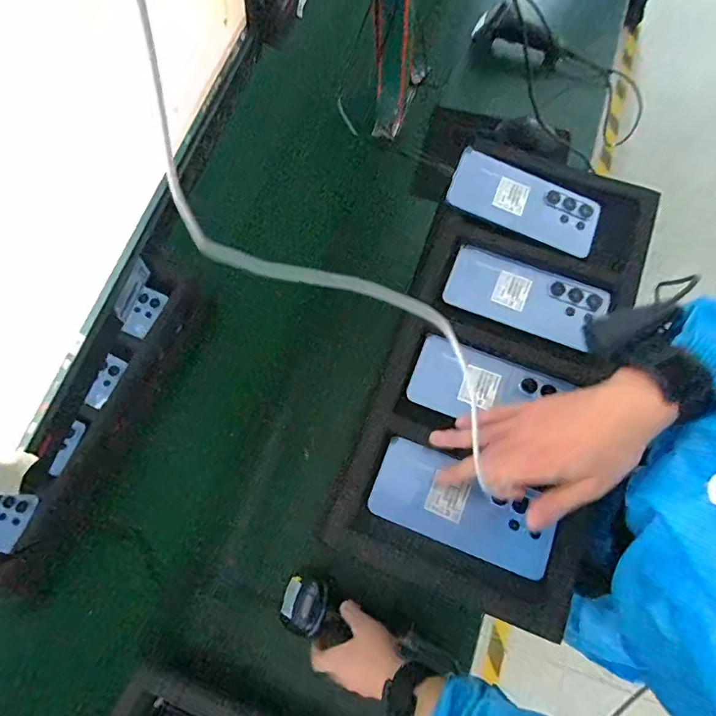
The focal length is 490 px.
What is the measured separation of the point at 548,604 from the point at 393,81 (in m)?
0.808

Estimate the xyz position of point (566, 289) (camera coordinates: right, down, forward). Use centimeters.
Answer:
(22.4, -7.4, 52.4)

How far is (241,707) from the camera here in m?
0.570

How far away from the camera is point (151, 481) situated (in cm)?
66.7

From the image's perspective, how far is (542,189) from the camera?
554 mm

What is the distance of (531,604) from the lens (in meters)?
0.423

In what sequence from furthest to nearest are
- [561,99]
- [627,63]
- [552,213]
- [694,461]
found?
[627,63]
[561,99]
[552,213]
[694,461]

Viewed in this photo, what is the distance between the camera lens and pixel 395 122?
87.5cm

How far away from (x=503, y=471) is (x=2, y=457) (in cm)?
33.9

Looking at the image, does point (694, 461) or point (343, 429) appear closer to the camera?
point (694, 461)

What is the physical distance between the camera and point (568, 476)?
14.74 inches

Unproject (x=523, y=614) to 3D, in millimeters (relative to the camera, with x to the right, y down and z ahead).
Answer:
(143, 222, 422)

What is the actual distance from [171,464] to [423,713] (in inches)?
17.12

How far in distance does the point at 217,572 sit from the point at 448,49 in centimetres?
105.7

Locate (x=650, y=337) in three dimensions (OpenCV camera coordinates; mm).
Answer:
(224, -16, 374)

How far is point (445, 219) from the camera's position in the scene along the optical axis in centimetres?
54.1

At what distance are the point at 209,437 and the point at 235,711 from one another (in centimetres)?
32.7

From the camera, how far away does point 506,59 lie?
94.5 cm

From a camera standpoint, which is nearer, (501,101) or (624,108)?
(501,101)

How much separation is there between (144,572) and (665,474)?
59.8 cm

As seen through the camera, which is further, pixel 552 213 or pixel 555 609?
pixel 552 213

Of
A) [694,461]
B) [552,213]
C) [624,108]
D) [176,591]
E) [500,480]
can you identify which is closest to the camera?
[694,461]

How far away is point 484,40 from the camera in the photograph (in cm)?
93.8
